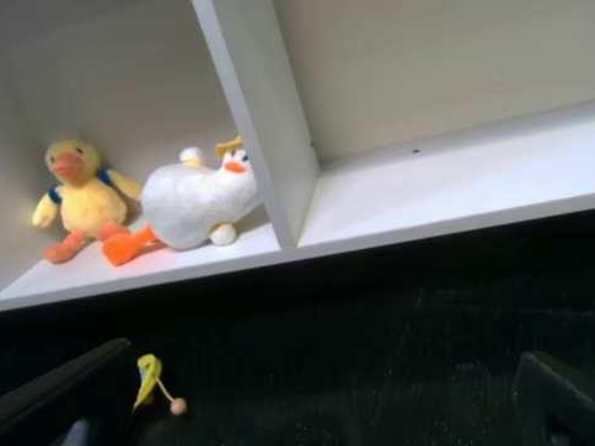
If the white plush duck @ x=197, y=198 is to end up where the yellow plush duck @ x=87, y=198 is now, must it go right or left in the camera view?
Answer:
left
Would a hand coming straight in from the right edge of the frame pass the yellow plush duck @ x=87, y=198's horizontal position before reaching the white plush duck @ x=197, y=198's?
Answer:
no
